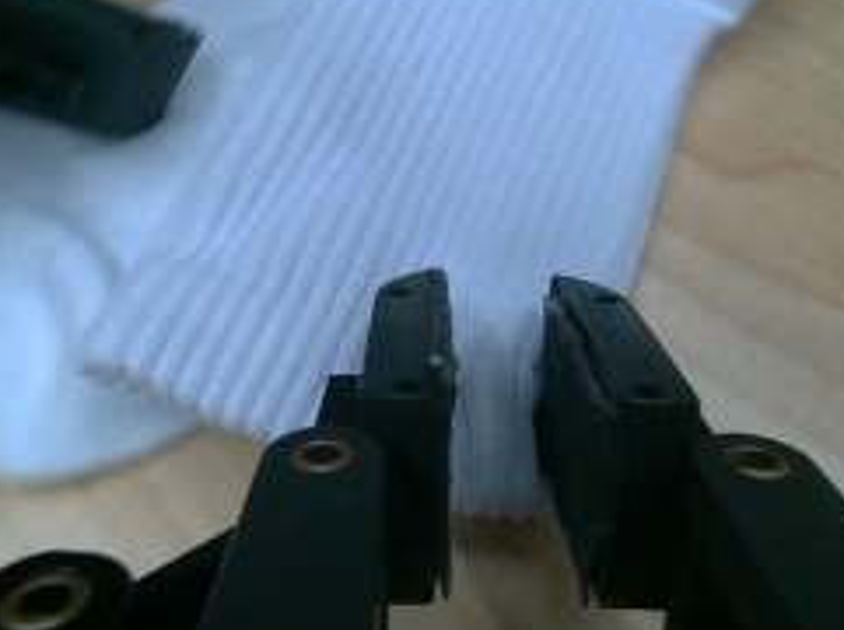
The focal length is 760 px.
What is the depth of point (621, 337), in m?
0.082
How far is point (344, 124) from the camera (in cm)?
12.4
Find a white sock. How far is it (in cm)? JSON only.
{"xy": [443, 134], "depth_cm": 12.5}
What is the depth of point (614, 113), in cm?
13.5
